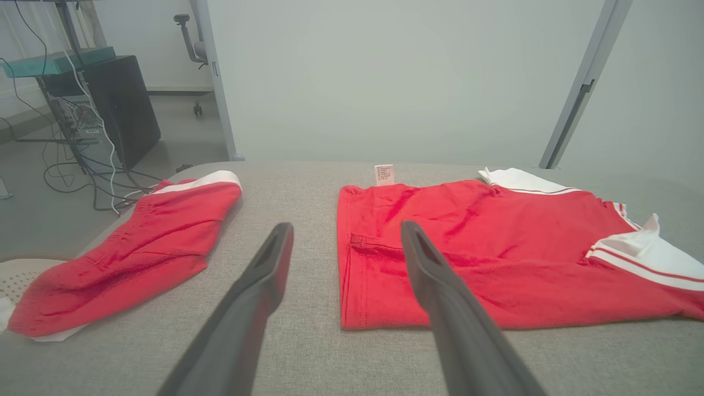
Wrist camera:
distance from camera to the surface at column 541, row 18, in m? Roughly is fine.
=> about 0.62 meters
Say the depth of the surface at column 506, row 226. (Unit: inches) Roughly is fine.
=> about 13 inches
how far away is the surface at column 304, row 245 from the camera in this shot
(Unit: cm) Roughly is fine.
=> about 31 centimeters
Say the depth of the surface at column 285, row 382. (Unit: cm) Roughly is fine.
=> about 21 centimeters
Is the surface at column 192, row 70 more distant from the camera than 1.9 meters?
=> yes
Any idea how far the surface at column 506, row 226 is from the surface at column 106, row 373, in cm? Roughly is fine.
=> about 42 centimeters
